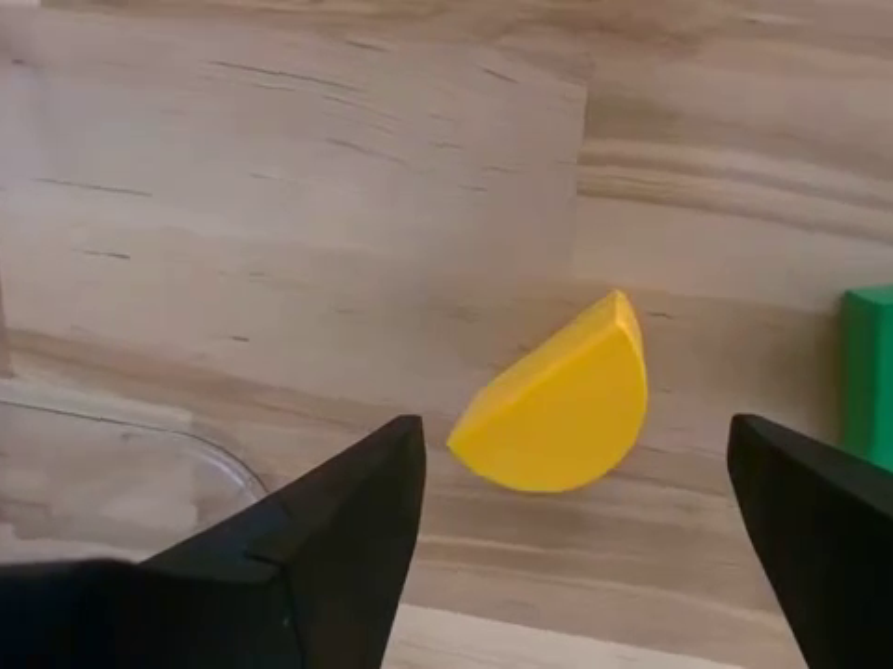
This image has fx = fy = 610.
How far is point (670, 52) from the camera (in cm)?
11.5
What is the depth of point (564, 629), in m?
0.15
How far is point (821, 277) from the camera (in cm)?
12.2
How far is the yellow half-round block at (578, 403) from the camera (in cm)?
10.9
